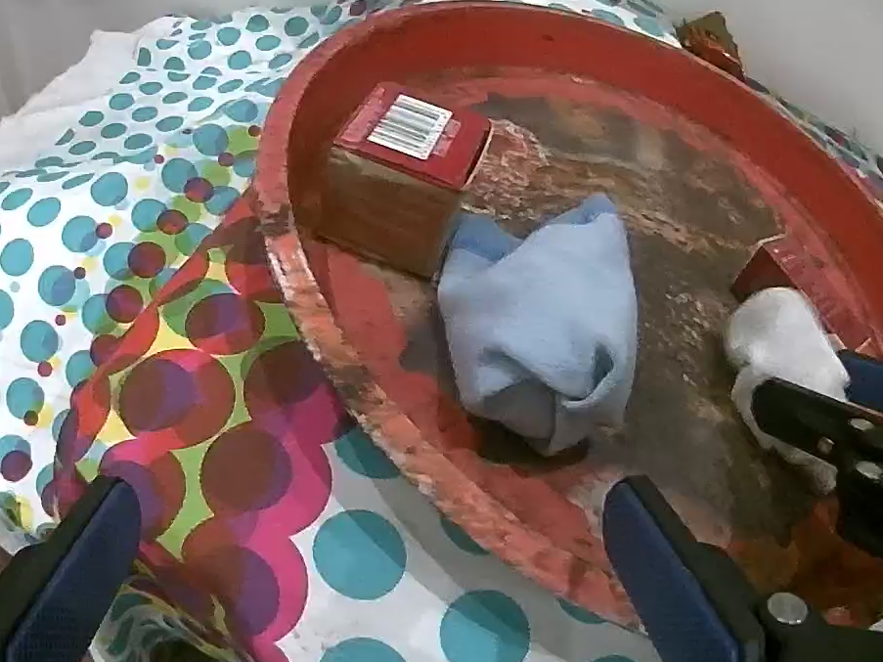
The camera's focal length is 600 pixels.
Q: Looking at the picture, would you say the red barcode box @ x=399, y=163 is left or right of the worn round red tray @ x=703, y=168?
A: left
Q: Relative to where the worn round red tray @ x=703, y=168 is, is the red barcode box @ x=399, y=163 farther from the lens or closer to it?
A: closer
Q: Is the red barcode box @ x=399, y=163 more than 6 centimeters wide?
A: No.
